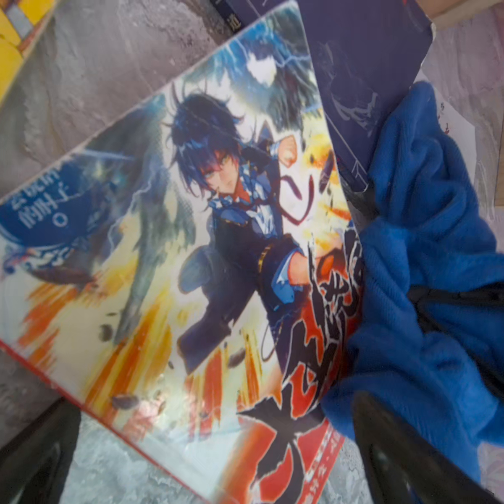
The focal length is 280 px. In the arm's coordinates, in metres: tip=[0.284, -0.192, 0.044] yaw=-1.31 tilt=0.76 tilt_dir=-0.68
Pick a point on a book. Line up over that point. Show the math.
Book: at (161, 274)
Going straight down, the gripper lands at: (189, 385)
Gap right in the image ≈ -0.011 m
Gap up in the image ≈ 0.041 m
Image right, in the arm's axes = (cos(yaw), sin(yaw)) = (cos(-1.31), sin(-1.31)) = (0.258, -0.966)
Image up, in the arm's axes = (-sin(yaw), cos(yaw)) = (0.966, 0.258)
Move = gap right × image right + gap up × image up = -0.011 × (0.258, -0.966) + 0.041 × (0.966, 0.258) = (0.037, 0.021) m
Goal = tip + move = (0.284, -0.192) + (0.037, 0.021) = (0.321, -0.171) m
Distance to move = √(0.037² + 0.021²) = 0.043 m
Already lined up (within 0.02 m)? 0.043 ≥ 0.02, so no
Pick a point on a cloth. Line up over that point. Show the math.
Cloth: at (427, 240)
Going straight down, the gripper lands at: (189, 385)
Gap right in the image ≈ 0.147 m
Gap up in the image ≈ 0.050 m
Image right, in the arm's axes = (cos(yaw), sin(yaw)) = (cos(-1.31), sin(-1.31)) = (0.258, -0.966)
Image up, in the arm's axes = (-sin(yaw), cos(yaw)) = (0.966, 0.258)
Move = gap right × image right + gap up × image up = 0.147 × (0.258, -0.966) + 0.050 × (0.966, 0.258) = (0.086, -0.129) m
Goal = tip + move = (0.284, -0.192) + (0.086, -0.129) = (0.370, -0.321) m
Distance to move = √(0.086² + (-0.129)²) = 0.155 m
Already lined up (within 0.02 m)? 0.155 ≥ 0.02, so no
